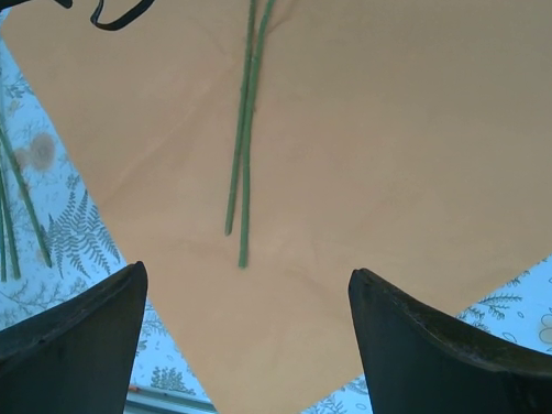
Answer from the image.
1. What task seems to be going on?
The gripper seems to be picking up or arranging green stems, perhaps to wrap a bouquet.
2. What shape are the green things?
Long, thin and stick-like
3. Give an estimate of the distance between the point at (x=92, y=71) and the point at (x=376, y=82). Use millimetres.
305
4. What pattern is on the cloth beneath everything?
Ferns and other plants on a pale background
5. In this photo, does the point at (x=191, y=255) lie less than 1000mm from the point the shot was taken from? Reply YES or NO.
YES.
6. What's the spatial distance between the paper at (x=392, y=123) and the point at (x=191, y=255)? Use millimetres.
214
7. The paper at (x=392, y=123) is it farther from camera than the point at (x=1, y=148)? Reply YES or NO.
NO.
